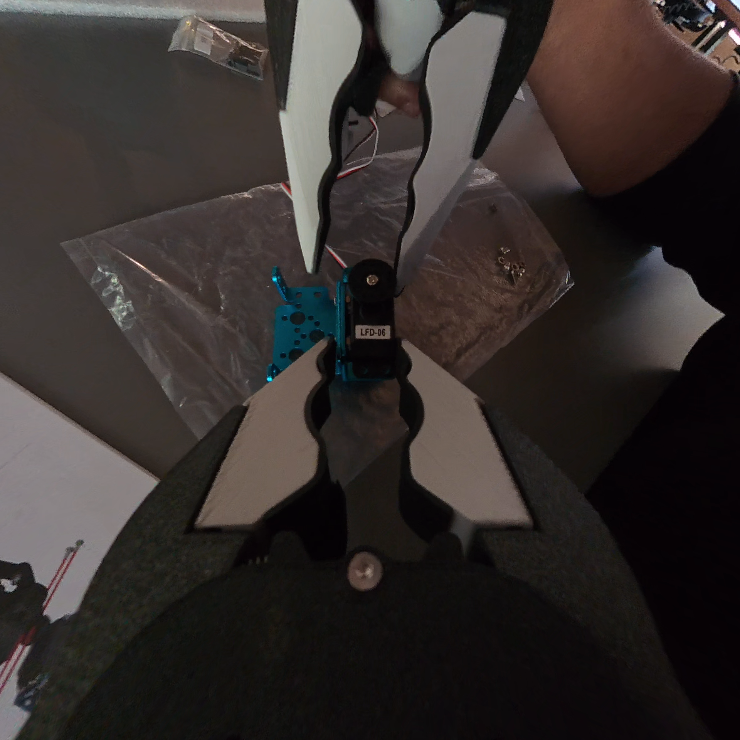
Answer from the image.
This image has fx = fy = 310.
Question: How much deeper does the dark table near (100, 160) sit in the image than the servo near (370, 320)? Tell me briefly.
Answer: The gap is 3.4 cm.

Question: What's the range from the camera to point (681, 380)? Tell me briefly.
Answer: 25.6 cm.

Question: Is point (569, 331) further back in the scene than point (665, 466)? Return a boolean.
Answer: true

